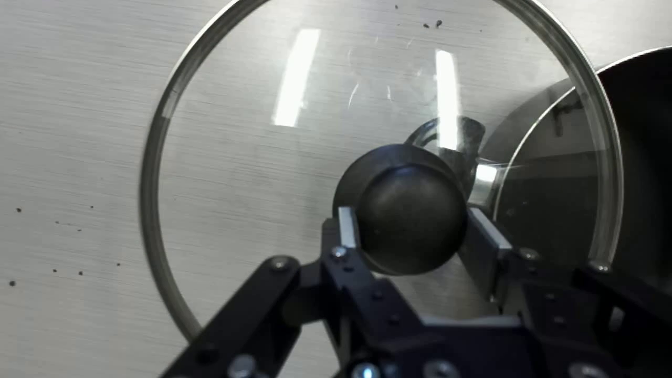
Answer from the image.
Query: Locate a pot with one point. (Use "unknown" if it's out of view.)
Result: (643, 152)
Query: How far is the spot at pixel (148, 25) from me, looking through this camera? Round it.
Result: 37cm
Query: I'd like to know the distance between the spot at pixel (222, 216) and the spot at pixel (31, 243). Round it.
Result: 21cm
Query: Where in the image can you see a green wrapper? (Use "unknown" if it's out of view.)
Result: unknown
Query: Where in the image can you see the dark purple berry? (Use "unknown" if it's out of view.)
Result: unknown
